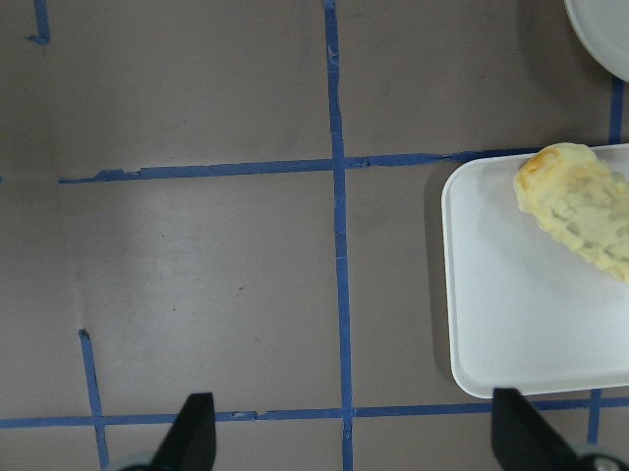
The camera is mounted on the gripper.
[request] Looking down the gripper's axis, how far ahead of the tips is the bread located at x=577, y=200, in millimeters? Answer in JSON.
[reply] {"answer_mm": 200}
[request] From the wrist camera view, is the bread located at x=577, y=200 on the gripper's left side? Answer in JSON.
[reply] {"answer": false}
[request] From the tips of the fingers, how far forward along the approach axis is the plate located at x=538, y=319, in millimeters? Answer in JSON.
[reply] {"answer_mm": 254}
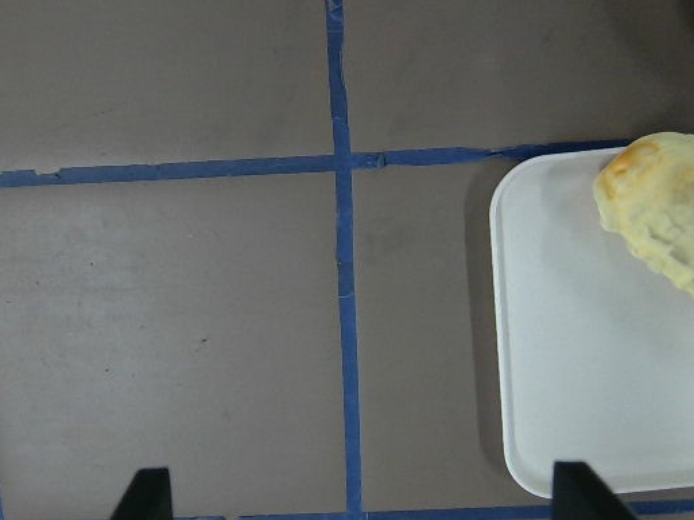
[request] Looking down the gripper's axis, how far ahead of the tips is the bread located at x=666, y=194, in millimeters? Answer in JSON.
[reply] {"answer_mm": 183}
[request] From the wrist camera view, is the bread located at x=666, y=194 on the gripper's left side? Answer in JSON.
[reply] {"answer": false}
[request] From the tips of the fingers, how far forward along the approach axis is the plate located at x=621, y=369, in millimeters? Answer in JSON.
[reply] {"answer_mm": 235}
